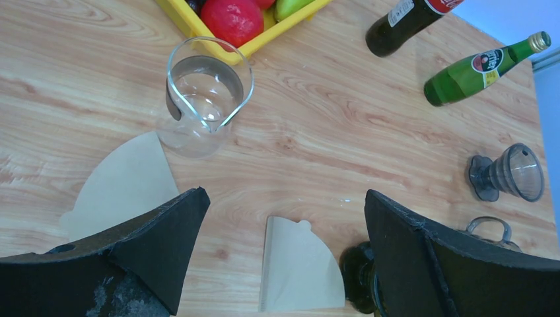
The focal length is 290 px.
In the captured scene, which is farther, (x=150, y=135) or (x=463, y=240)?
(x=150, y=135)

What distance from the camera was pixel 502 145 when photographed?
63.3 centimetres

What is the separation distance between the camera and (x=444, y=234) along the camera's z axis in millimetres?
89

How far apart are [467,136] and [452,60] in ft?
0.58

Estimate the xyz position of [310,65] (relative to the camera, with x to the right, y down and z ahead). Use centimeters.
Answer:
(4.1, -15.3, 45.7)

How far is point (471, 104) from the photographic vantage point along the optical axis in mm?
619

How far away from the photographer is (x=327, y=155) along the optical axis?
43.2cm

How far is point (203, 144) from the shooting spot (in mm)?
357

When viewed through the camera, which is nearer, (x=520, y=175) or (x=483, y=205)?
(x=520, y=175)

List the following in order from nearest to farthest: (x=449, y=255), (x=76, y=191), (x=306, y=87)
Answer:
(x=449, y=255) → (x=76, y=191) → (x=306, y=87)

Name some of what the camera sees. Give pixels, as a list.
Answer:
- beaker [204,99]

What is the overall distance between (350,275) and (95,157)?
343 mm

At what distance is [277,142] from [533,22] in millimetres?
742

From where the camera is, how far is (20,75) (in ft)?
0.97

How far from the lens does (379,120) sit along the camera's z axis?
0.49 meters

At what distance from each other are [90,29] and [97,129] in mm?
124

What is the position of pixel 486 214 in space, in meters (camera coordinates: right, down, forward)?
(0.397, 0.105, 0.557)

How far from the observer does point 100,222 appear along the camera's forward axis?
0.29 metres
